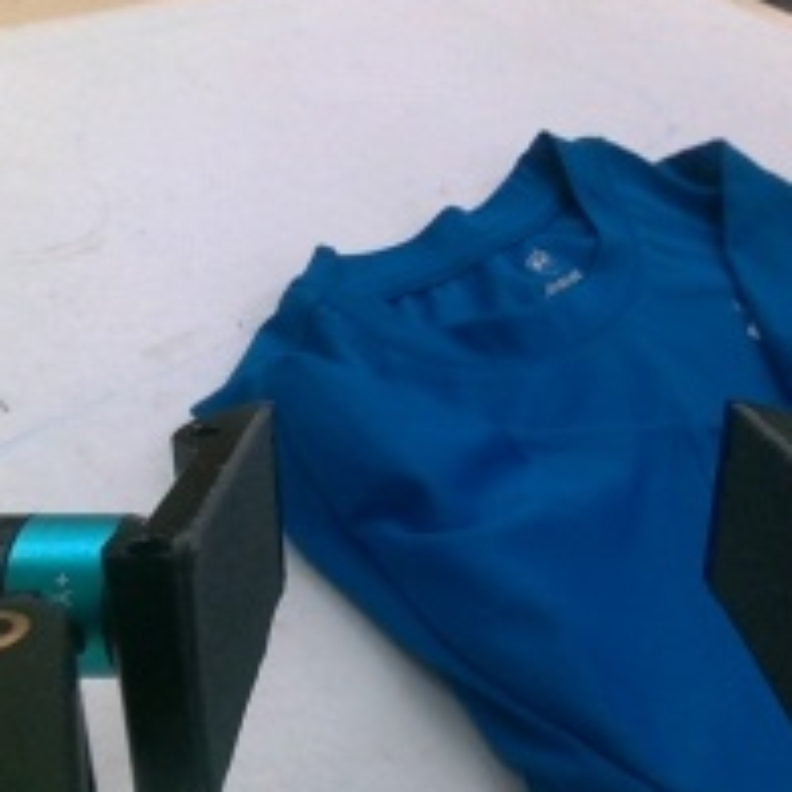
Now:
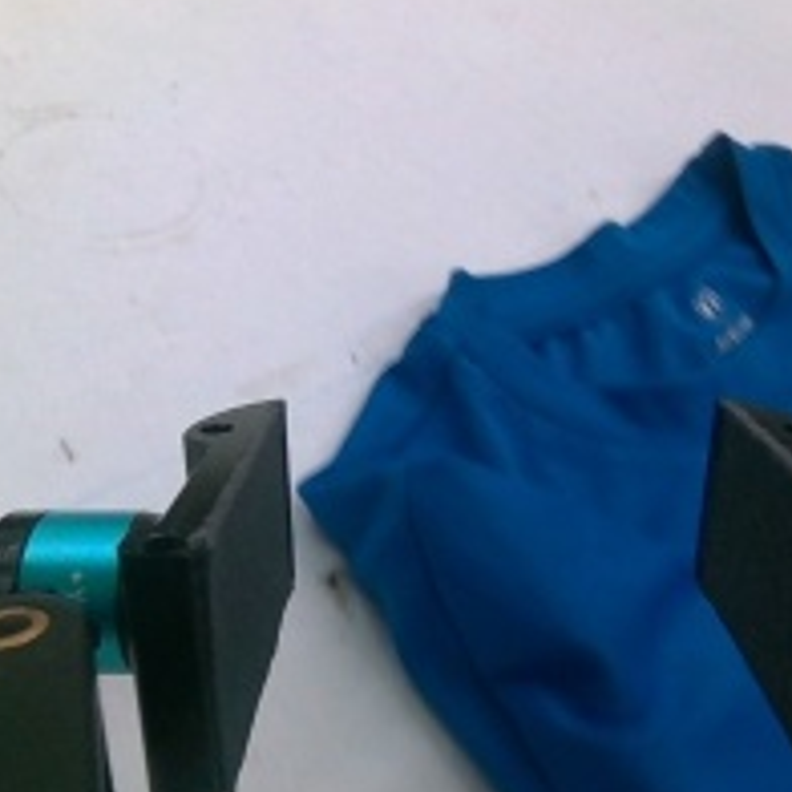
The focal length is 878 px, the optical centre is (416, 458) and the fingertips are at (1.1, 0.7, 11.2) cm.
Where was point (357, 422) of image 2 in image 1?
[240, 365]
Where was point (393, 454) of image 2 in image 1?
[269, 381]
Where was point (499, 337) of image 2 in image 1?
[356, 293]
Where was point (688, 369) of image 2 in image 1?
[520, 305]
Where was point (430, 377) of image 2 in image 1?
[298, 326]
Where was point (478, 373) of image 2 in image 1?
[337, 318]
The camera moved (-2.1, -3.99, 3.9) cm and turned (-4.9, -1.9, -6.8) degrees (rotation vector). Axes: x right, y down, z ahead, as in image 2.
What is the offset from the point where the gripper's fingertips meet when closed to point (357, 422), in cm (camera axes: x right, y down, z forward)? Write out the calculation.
In image 1: (240, 365)
Lens distortion: small
With the camera's turn undone = (240, 365) rotated by (4.9, 1.9, 6.8) degrees = (285, 270)
Disparity in y = 270 − 422 = -152 px
Pixels from centre = 270 − 458 = -188 px
Depth = (focal length × move down − pixels from centre × move ahead) / disparity = (878 × (-3.99) − (-188) × 3.9) / (-152) = (-3503.22 − (-733.2)) / (-152) = -2770.02 / (-152) = 18.2 cm
Right of the camera = (x − centre x) × depth / focal length = (357 − 416) × 18.2 / 878 = -1.2 cm
Down from the camera = (y − centre y) × depth / focal length = (422 − 458) × 18.2 / 878 = -0.7 cm
Offset = (right, down, depth) − fingertips = (-1.2, -0.7, 18.2) − (1.1, 0.7, 11.2) = (-2.3, -1.4, 7.0) cm
Between the fingers? no
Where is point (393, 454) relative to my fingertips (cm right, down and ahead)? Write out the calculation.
In image 1: (269, 381)
Lens distortion: small
With the camera's turn undone = (269, 381) rotated by (4.9, 1.9, 6.8) degrees = (312, 290)
Disparity in y = 290 − 454 = -164 px
Pixels from centre = 290 − 458 = -168 px
Depth = (focal length × move down − pixels from centre × move ahead) / disparity = (878 × (-3.99) − (-168) × 3.9) / (-164) = (-3503.22 − (-655.2)) / (-164) = -2848.02 / (-164) = 17.4 cm
Right of the camera = (x − centre x) × depth / focal length = (393 − 416) × 17.4 / 878 = -0.5 cm
Down from the camera = (y − centre y) × depth / focal length = (454 − 458) × 17.4 / 878 = -0.1 cm
Offset = (right, down, depth) − fingertips = (-0.5, -0.1, 17.4) − (1.1, 0.7, 11.2) = (-1.6, -0.8, 6.2) cm
Between the fingers? no
